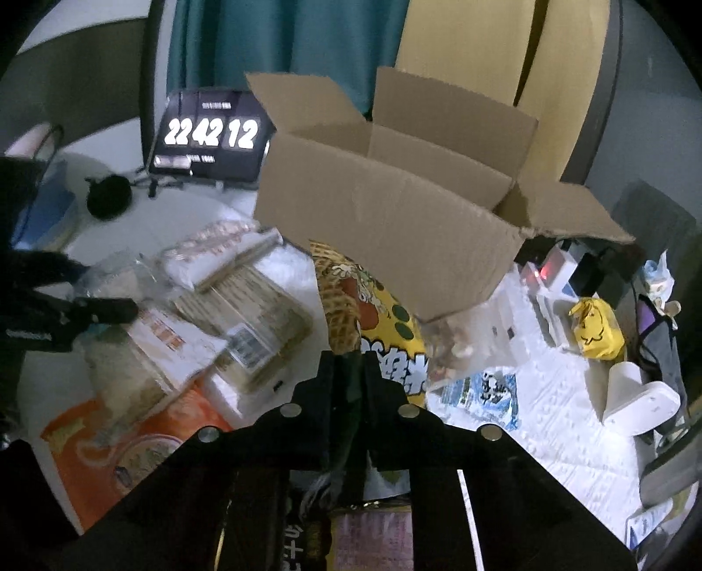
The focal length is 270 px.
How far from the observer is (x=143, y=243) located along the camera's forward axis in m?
0.270

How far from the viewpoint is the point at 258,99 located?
0.249 meters

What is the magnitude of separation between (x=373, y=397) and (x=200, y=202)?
39.1 cm

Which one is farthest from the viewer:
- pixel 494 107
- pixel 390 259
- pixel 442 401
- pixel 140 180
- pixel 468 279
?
pixel 140 180

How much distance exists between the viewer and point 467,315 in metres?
0.209

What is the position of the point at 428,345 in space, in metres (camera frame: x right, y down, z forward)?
(0.067, 0.049, 0.217)

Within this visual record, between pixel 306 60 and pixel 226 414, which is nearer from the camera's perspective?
pixel 226 414

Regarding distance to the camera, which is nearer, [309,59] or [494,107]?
[494,107]

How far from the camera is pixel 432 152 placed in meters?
0.389

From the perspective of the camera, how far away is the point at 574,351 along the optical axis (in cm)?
25.0

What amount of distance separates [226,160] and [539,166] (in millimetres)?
498

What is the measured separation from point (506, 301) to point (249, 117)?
1.486ft

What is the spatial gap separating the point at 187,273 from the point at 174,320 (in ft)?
0.151

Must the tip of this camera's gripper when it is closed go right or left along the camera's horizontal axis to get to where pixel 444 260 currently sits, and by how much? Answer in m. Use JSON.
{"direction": "right", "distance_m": 0.080}

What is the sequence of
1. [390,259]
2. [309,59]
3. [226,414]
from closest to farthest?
[226,414] < [390,259] < [309,59]

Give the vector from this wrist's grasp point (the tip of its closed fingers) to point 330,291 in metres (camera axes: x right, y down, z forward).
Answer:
(-0.010, -0.034, 0.013)

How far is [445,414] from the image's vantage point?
192 mm

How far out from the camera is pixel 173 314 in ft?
0.570

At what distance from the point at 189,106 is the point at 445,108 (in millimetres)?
445

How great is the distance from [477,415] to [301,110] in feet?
1.275

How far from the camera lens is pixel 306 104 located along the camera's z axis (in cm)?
30.6

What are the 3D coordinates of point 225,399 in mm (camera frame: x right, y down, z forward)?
(-87, 79, 166)

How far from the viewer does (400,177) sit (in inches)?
8.20

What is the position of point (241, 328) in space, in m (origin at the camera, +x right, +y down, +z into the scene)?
(-0.082, 0.032, 0.196)

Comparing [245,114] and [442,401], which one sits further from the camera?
[245,114]

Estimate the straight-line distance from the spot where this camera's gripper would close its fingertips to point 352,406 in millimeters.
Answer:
37

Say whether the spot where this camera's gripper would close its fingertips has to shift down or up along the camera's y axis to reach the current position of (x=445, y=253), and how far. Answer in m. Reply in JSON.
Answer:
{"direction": "up", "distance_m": 0.064}
